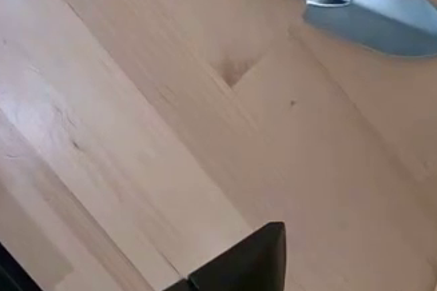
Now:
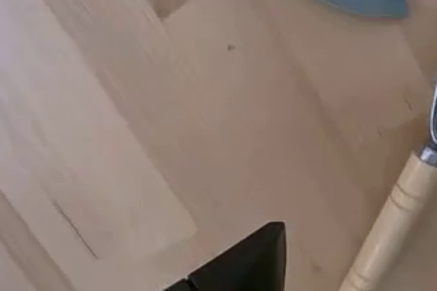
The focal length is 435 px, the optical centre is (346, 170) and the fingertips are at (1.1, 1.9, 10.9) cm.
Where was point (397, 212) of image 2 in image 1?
out of view
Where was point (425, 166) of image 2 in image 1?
out of view
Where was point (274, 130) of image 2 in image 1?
[342, 172]
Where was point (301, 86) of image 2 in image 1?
[363, 130]
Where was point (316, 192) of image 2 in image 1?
[389, 226]
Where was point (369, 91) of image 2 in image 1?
[428, 126]
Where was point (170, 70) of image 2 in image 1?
[243, 130]
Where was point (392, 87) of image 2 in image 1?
out of view
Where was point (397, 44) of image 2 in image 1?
out of view
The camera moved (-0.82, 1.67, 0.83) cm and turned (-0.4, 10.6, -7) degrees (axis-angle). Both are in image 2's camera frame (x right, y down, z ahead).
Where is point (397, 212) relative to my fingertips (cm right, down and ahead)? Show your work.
Match in image 1: out of view, so can't triangulate
Depth by eye: about 19.7 cm
Right of the camera = (x - centre x) * depth / focal length = (397 - 346) * 19.7 / 435 = 2.3 cm
Down from the camera = (y - centre y) * depth / focal length = (212 - 170) * 19.7 / 435 = 1.9 cm
From the fingertips = (right, down, depth) - fingertips = (2.3, 1.9, 19.7) - (1.1, 1.9, 10.9) = (1.2, 0.0, 8.8) cm
Between the fingers? no
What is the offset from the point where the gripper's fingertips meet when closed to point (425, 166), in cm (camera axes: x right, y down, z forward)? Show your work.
Match in image 1: out of view, so can't triangulate
Depth by eye: about 18.6 cm
Right of the camera = (x - centre x) * depth / focal length = (425 - 346) * 18.6 / 435 = 3.4 cm
Down from the camera = (y - centre y) * depth / focal length = (166 - 170) * 18.6 / 435 = -0.2 cm
From the fingertips = (right, down, depth) - fingertips = (3.4, -0.2, 18.6) - (1.1, 1.9, 10.9) = (2.3, -2.1, 7.7) cm
Between the fingers? no
